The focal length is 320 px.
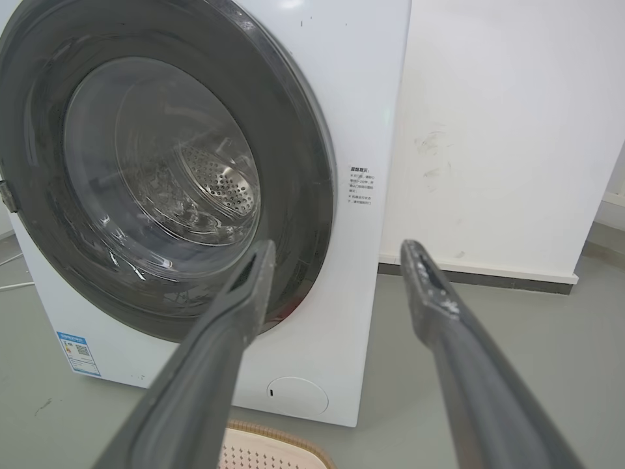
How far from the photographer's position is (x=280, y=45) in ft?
1.14

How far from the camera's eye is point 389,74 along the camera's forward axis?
34.3cm

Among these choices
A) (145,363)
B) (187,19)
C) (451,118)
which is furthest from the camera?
(451,118)

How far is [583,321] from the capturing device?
2.935 ft

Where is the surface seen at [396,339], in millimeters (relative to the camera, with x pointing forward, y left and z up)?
(850, -223, -280)

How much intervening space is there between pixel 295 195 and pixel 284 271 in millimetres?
102

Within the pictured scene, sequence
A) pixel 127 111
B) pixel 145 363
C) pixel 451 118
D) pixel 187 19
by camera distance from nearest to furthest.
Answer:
pixel 187 19 < pixel 127 111 < pixel 145 363 < pixel 451 118

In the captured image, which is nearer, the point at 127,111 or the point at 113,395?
the point at 127,111

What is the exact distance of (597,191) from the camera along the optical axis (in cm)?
87.8

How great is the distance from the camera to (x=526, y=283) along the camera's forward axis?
103.2cm

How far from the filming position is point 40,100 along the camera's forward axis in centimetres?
42.9

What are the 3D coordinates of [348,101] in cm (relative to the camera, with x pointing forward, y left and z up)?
(36.3, -4.1, 15.2)

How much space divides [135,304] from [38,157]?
25.1 cm

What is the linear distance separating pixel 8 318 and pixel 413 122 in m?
1.28

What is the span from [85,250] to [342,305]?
0.41 meters

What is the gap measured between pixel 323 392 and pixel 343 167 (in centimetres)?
41.4

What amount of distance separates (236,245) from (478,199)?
79.2cm

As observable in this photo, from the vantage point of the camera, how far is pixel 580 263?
1.20 metres

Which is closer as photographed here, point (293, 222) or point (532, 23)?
point (293, 222)

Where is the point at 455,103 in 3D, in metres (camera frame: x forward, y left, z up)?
(0.873, -0.400, 0.366)

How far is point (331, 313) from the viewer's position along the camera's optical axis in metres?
0.50

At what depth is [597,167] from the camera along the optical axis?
85.3cm

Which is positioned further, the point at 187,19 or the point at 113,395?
the point at 113,395
